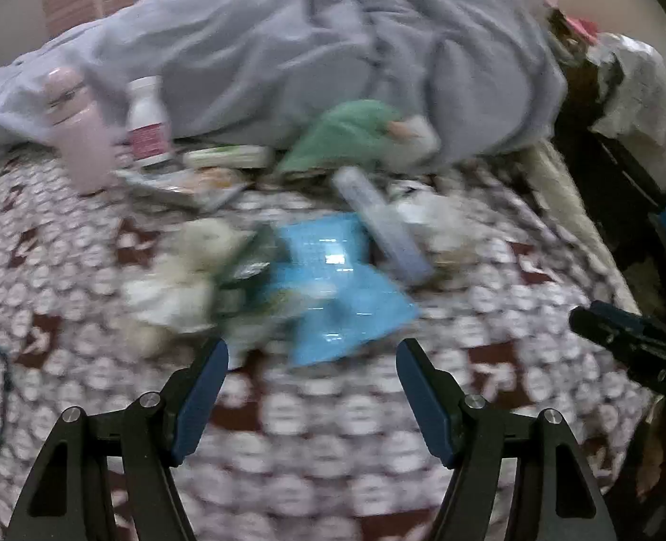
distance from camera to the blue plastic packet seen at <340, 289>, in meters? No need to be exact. Roughly 0.20 m.
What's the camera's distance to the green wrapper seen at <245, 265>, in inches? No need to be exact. I'd say 6 in.
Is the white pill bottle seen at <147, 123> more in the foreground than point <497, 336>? No
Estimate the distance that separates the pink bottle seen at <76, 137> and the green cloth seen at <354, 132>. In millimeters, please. roughly 294 mm
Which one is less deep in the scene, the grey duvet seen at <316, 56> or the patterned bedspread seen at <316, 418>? Closer: the patterned bedspread
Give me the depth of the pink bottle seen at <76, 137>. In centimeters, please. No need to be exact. It's roughly 20 cm from the lens.
